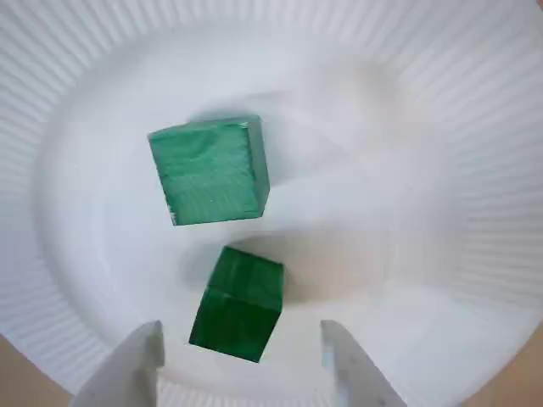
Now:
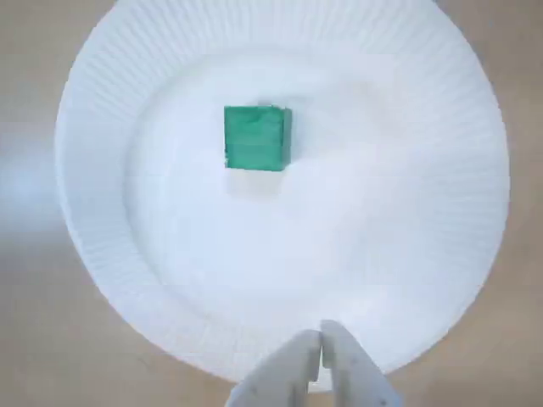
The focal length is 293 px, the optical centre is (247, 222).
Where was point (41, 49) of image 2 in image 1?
out of view
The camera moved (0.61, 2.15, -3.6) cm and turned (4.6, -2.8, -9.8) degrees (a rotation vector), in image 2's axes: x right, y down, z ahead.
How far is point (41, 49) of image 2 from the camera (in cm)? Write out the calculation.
Same point in image 1: out of view, so can't triangulate
Depth ≈ 15.6 cm
